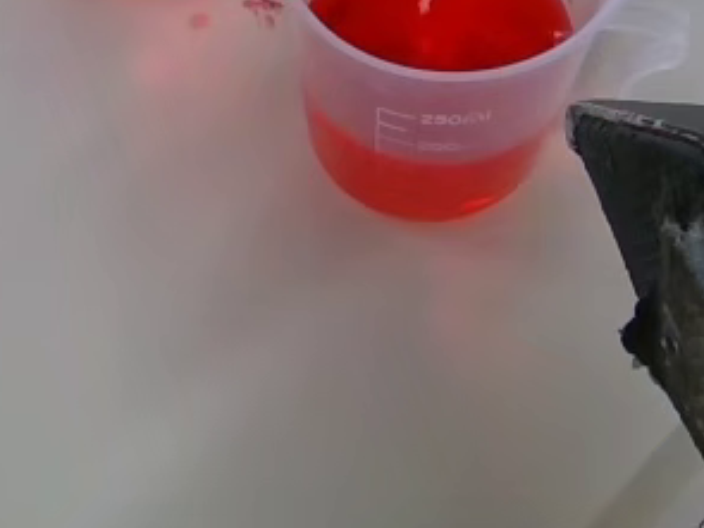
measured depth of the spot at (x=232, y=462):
22.8 cm.
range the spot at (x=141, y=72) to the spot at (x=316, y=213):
6.8 cm.
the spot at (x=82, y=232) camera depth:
24.9 cm.
